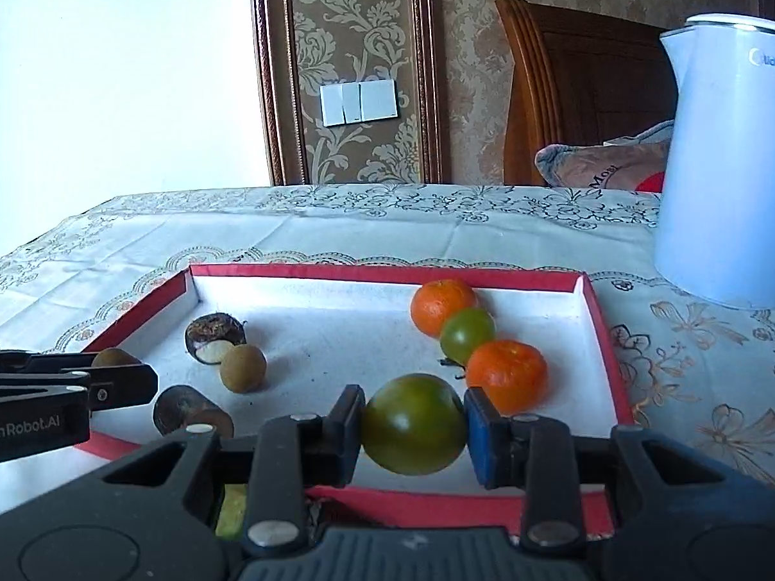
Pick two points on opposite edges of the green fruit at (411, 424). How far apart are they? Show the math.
Actual size ≈ 2.8 cm
Endpoints: (399, 377), (425, 474)
Apparent size = √((425 − 399)² + (474 − 377)²) = 100 px
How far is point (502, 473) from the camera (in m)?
0.095
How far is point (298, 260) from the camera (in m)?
0.458
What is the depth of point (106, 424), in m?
0.245
